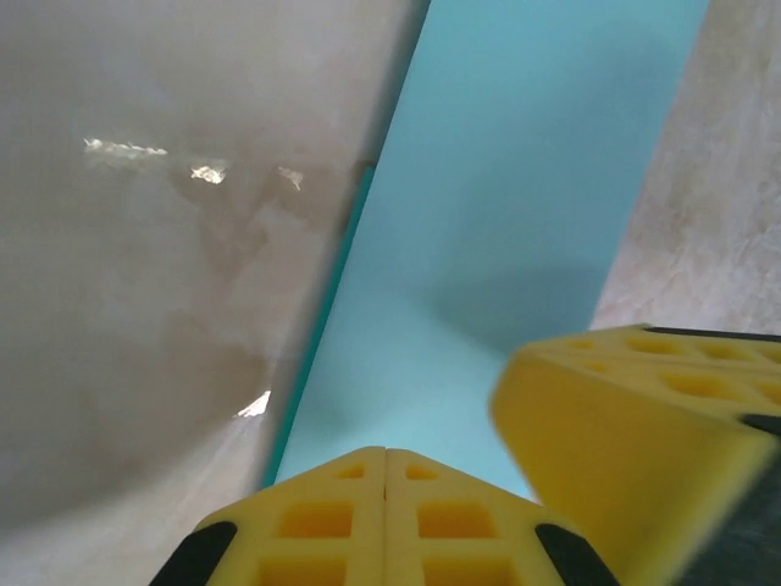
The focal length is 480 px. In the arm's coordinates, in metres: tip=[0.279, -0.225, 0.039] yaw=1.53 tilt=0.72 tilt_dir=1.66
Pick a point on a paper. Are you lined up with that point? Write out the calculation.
Paper: pixel (513, 208)
Going straight down, the gripper lands at: (320, 418)
Error right in the image ≈ 0.053 m
Error up in the image ≈ 0.043 m
Image right, in the arm's axes = (cos(yaw), sin(yaw)) = (cos(1.53), sin(1.53)) = (0.041, 0.999)
Image up, in the arm's axes = (-sin(yaw), cos(yaw)) = (-0.999, 0.041)
Move = error right × image right + error up × image up = 0.053 × (0.041, 0.999) + 0.043 × (-0.999, 0.041) = (-0.041, 0.055) m
New position = tip + move = (0.279, -0.225) + (-0.041, 0.055) = (0.238, -0.170) m
Distance to move = √((-0.041)² + 0.055²) = 0.069 m
Lined up (within 0.02 m)? 0.069 ≥ 0.02, so no
